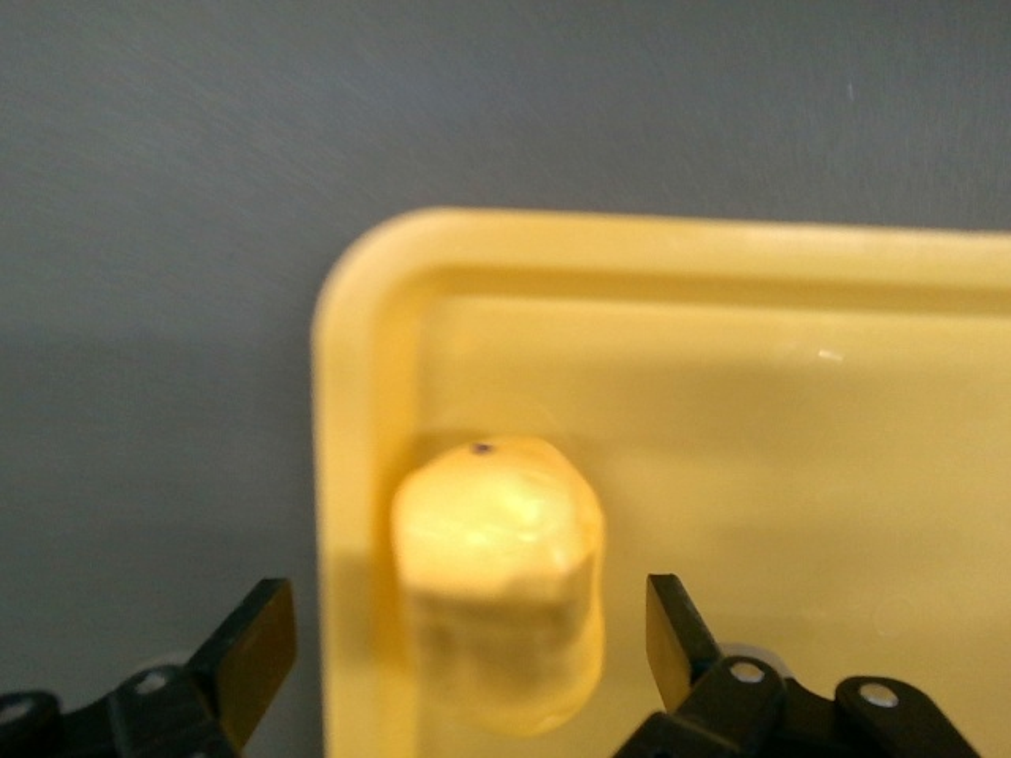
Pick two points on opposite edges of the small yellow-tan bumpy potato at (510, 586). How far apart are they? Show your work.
True size ≈ 5.6 cm
Endpoints: (398, 586), (601, 586)
Size in the image = 601 − 398 = 203 px
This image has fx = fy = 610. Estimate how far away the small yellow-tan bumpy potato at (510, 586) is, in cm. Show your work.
Depth = focal length × true size / size in the image = 610 × 5.6 / 203 = 16.8 cm
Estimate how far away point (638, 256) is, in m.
0.169
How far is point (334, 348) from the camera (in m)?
0.164
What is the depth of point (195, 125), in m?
0.179
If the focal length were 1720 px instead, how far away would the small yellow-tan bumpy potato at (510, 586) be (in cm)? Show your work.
Depth = focal length × true size / size in the image = 1720 × 5.6 / 203 = 47.4 cm
